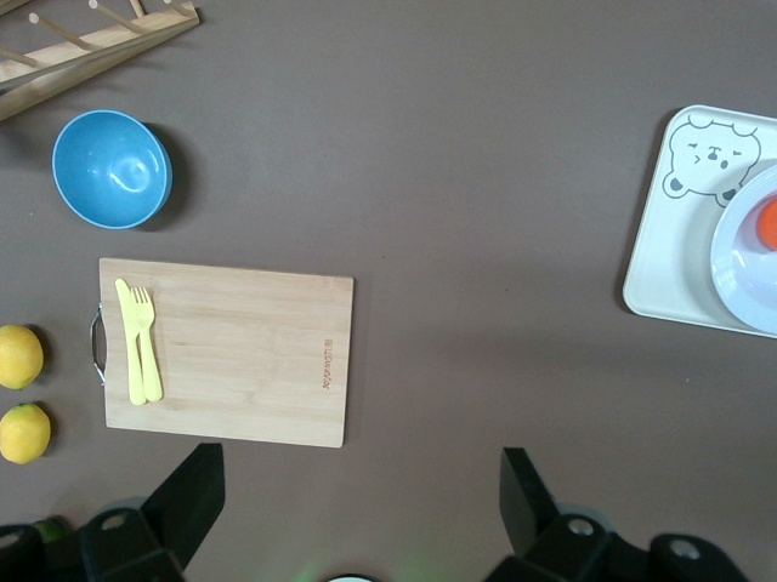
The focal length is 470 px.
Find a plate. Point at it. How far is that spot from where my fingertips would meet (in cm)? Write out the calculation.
Where the fingertips would meet: pixel (362, 473), depth ≈ 16.4 cm
Plate: pixel (749, 277), depth ≈ 60.7 cm
Forward = object depth - fingertip depth = 60.7 - 16.4 = 44.3 cm
Right of the fingertips ≈ 47.6 cm
Down from the fingertips ≈ -8.7 cm
Distance = sqrt(forward^2 + right^2 + down^2) = sqrt(44.3^2 + 47.6^2 + (-8.7)^2) = 65.6 cm
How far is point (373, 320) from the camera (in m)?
0.628
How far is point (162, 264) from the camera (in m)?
0.604
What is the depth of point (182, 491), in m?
0.124
